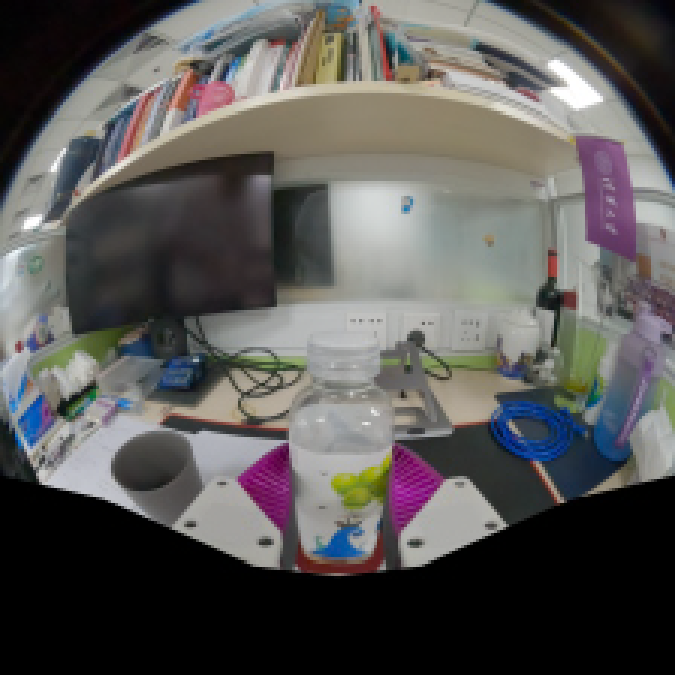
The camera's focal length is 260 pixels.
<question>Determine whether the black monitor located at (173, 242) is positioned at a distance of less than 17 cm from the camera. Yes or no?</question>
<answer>No.</answer>
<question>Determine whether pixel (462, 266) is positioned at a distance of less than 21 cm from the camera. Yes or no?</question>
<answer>No.</answer>
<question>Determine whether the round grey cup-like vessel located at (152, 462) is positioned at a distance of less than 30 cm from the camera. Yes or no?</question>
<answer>Yes.</answer>
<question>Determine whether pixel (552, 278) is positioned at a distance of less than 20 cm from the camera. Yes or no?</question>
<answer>No.</answer>
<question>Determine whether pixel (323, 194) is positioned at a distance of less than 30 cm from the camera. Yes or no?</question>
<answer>No.</answer>
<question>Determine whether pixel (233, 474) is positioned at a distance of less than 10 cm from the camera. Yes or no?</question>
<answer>No.</answer>
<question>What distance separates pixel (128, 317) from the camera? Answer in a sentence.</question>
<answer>The camera is 42.7 cm from pixel (128, 317).</answer>
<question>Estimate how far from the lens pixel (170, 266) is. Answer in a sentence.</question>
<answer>Its depth is about 42.6 cm.</answer>
